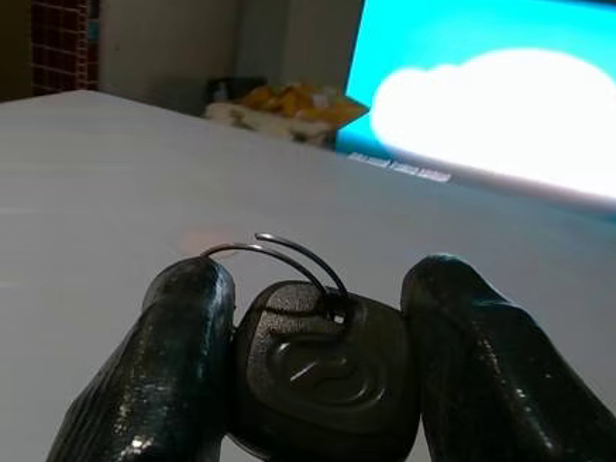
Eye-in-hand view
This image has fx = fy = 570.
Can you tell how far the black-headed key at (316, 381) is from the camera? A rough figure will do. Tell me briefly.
The black-headed key at (316, 381) has a depth from the camera of 8 cm.

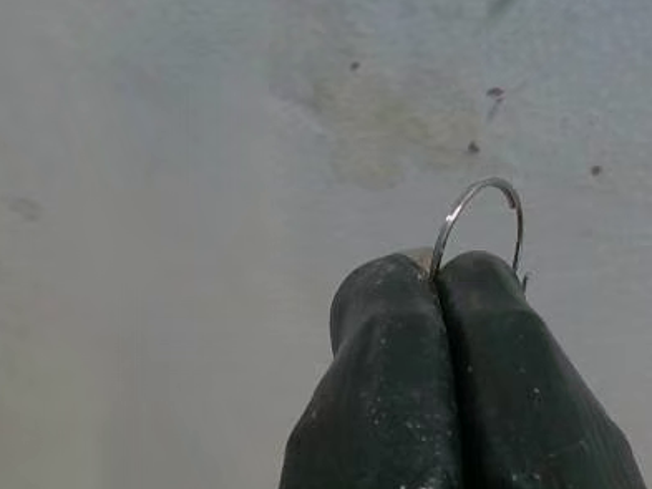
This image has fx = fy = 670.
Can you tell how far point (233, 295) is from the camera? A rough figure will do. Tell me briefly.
Point (233, 295) has a depth from the camera of 41 cm.

